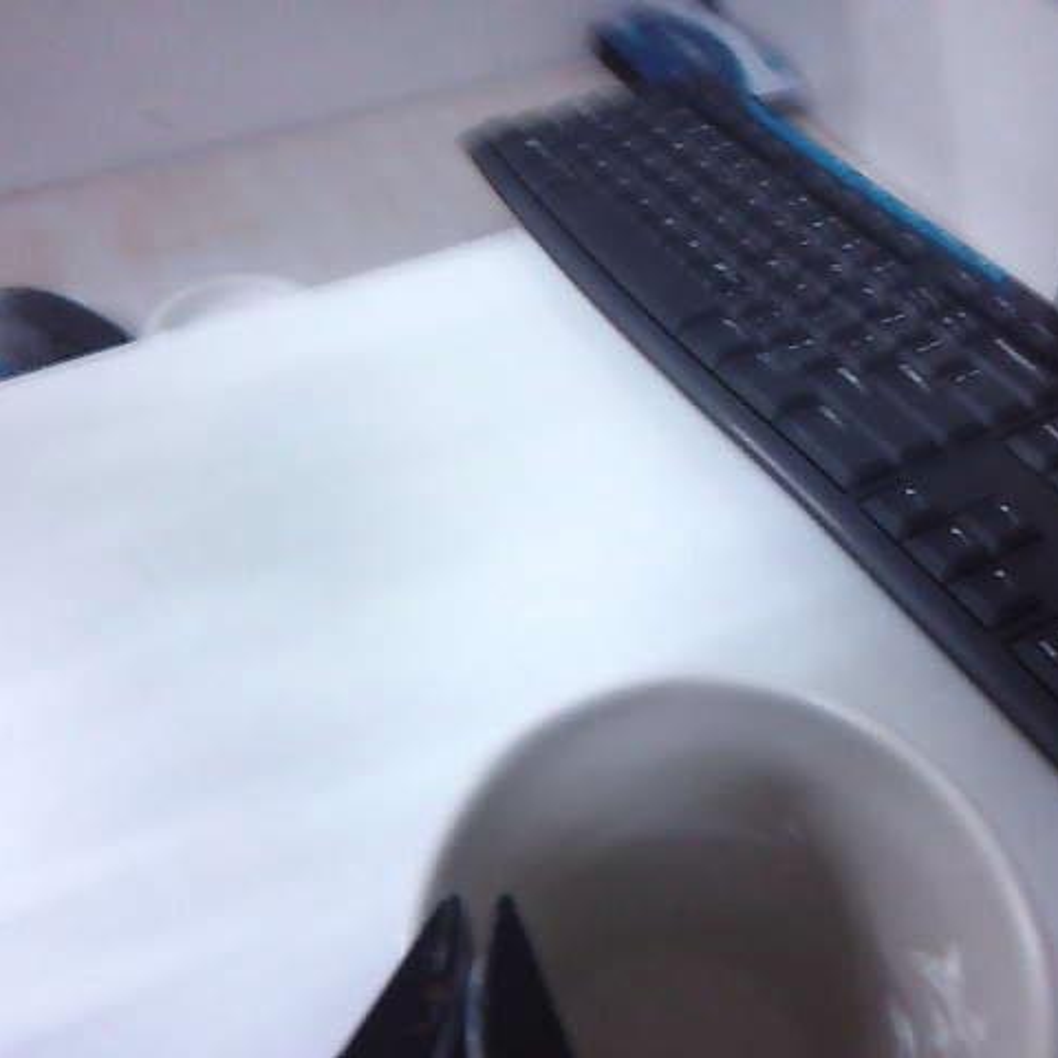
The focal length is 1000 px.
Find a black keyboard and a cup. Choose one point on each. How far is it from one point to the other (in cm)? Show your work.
Black keyboard: at (1052, 530), depth ≈ 29.6 cm
Cup: at (743, 876), depth ≈ 17.7 cm
Gap in the image plane ≈ 12.6 cm
Depth gap = 29.6 - 17.7 = 11.9 cm
Straight-line distance = √(gap in the image plane² + depth gap²) = √(12.6² + 11.9²) = 17.3 cm
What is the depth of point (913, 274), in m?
0.377
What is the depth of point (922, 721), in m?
0.291
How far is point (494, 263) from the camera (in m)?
0.441
